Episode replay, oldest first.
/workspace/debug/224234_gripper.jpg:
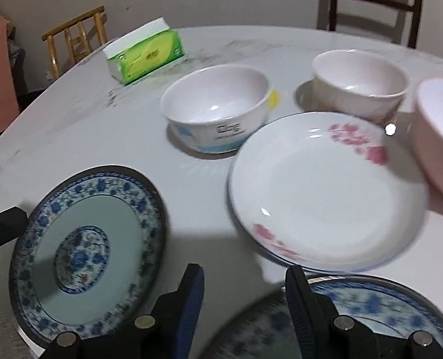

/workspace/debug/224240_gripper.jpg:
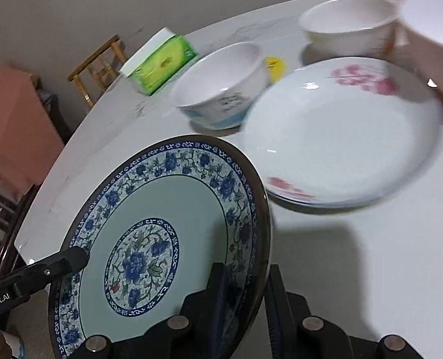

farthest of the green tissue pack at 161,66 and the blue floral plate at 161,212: the green tissue pack
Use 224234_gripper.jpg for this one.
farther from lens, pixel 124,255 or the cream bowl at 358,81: the cream bowl at 358,81
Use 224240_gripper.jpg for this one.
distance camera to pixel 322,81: 24.7 centimeters
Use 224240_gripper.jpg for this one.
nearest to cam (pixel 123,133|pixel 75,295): pixel 75,295
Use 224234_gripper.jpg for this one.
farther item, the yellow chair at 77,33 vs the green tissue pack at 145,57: the yellow chair
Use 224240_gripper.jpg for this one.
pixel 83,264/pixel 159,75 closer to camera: pixel 83,264
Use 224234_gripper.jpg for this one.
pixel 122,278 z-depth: 20.7 centimeters
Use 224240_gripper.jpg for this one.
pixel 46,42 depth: 154.3 centimeters
